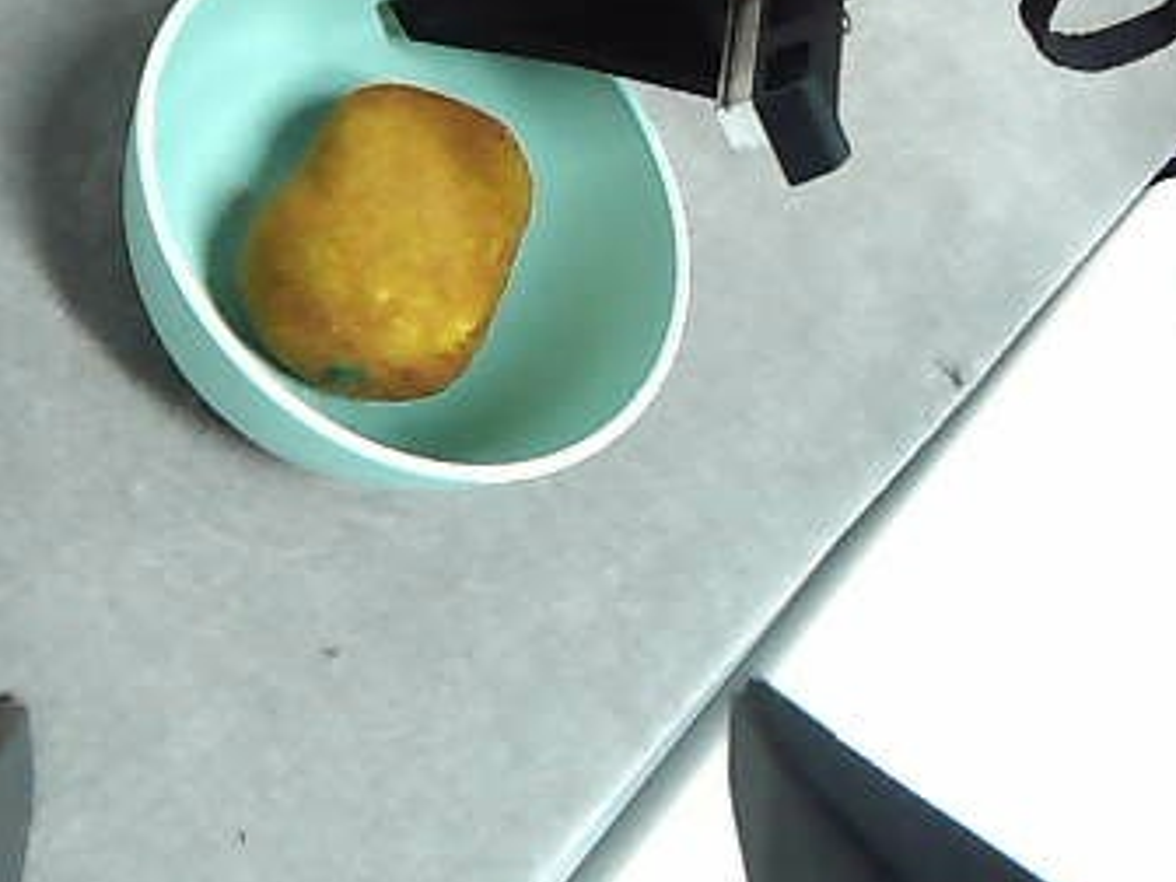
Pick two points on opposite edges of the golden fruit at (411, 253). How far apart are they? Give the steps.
Physical span ≈ 5.1 cm
Edges: (273, 189), (501, 296)
Apparent span = sqrt((501 - 273)^2 + (296 - 189)^2) = 252 px
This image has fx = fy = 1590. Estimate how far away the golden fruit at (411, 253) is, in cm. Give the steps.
Depth = focal length * physical span / apparent span = 1590 * 5.1 / 252 = 32.2 cm
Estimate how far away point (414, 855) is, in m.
0.315
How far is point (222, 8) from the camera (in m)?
0.317
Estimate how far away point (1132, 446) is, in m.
0.449
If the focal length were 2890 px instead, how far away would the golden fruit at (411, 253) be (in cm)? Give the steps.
Depth = focal length * physical span / apparent span = 2890 * 5.1 / 252 = 58.5 cm
